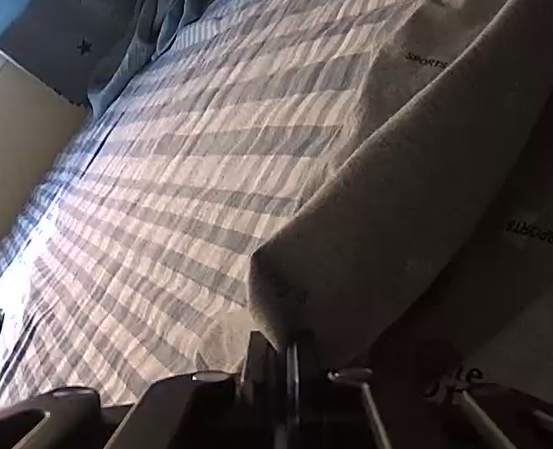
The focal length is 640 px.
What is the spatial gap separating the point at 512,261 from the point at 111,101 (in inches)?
43.14

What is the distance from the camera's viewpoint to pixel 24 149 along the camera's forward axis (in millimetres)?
1349

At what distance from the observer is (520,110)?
19.1 cm

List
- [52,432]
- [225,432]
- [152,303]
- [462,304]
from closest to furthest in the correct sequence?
[52,432]
[225,432]
[462,304]
[152,303]

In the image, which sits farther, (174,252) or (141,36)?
(141,36)

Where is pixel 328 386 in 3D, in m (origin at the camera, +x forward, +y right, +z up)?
(0.108, 0.009, -0.029)

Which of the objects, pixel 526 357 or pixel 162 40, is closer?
pixel 526 357

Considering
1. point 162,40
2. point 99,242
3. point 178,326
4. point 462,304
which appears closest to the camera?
point 462,304

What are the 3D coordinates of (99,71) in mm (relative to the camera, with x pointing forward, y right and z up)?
(1346, -396, 339)

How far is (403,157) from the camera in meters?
0.18

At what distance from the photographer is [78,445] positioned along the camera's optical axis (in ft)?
0.27

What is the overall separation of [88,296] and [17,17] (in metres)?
0.97

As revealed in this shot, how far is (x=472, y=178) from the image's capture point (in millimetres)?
189

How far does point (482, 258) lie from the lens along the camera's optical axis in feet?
0.73

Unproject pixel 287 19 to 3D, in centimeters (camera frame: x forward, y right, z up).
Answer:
(64.2, 1.2, 21.5)

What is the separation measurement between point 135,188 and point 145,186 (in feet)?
0.10

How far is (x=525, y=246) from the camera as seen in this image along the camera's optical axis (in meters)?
0.21

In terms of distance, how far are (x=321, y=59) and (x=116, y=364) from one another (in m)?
0.29

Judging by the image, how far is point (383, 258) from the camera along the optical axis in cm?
18.1

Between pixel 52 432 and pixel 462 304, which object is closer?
pixel 52 432

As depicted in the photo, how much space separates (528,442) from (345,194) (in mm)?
106

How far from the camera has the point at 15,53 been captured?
1271 mm

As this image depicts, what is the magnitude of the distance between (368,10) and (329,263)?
369 mm
